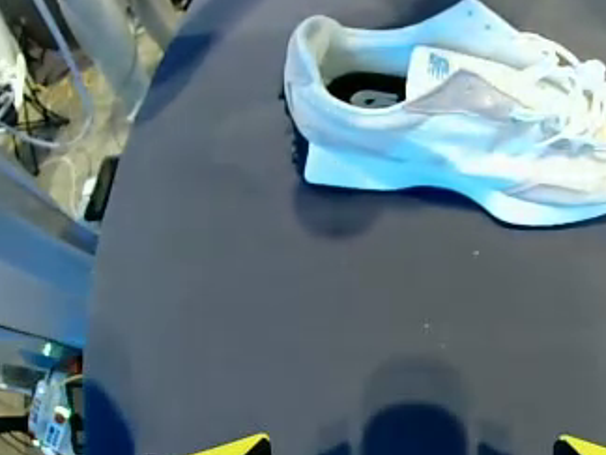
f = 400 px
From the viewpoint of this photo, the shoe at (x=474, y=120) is 0.208 m away.
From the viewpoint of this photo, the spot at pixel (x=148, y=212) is 0.359 m away.
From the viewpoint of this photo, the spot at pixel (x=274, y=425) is 0.249 m away.
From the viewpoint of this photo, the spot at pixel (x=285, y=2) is 0.450 m away.
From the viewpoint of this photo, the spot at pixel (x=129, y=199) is 0.376 m away.
